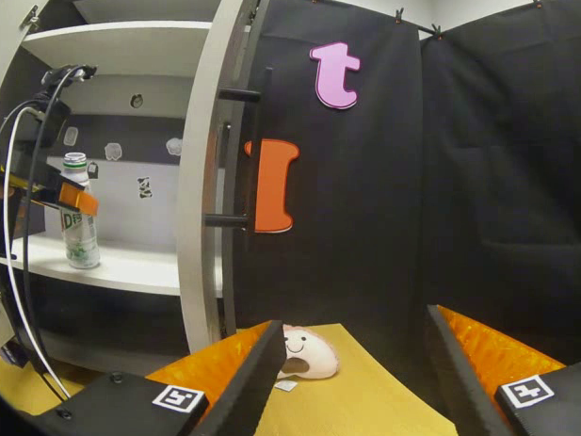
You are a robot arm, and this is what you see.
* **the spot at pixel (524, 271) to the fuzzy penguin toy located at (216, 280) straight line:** Fuzzy penguin toy not found
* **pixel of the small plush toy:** (305, 353)
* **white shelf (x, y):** (140, 272)
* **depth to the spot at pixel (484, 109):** 87.0 centimetres
